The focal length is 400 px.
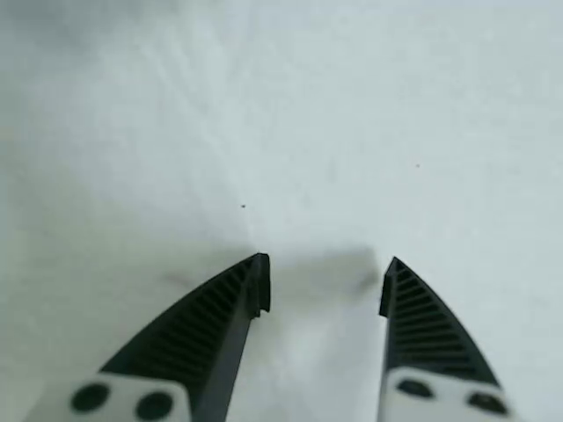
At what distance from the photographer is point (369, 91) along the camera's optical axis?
0.410ft

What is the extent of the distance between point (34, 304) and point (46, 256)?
0.016 meters

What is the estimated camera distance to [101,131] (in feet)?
0.401

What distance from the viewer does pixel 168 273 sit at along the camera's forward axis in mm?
128

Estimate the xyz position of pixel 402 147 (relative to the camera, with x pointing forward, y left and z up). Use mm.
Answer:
(127, -36, 21)

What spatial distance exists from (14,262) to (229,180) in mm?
72

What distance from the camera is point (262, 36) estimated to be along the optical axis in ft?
0.399

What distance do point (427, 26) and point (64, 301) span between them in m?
0.143

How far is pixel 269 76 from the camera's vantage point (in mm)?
123

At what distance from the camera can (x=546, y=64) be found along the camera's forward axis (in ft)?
0.415

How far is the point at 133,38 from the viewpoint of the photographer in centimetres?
12.0

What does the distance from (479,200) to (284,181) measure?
6.4 centimetres

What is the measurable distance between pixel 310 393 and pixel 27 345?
0.094 m

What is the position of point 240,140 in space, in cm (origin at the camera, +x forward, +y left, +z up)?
(12.5, 1.6, 2.2)

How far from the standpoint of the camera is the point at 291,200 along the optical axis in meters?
0.127

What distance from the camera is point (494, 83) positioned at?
4.98 inches

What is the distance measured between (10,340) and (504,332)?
6.42 inches

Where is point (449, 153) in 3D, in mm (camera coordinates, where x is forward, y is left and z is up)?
(128, -51, 19)
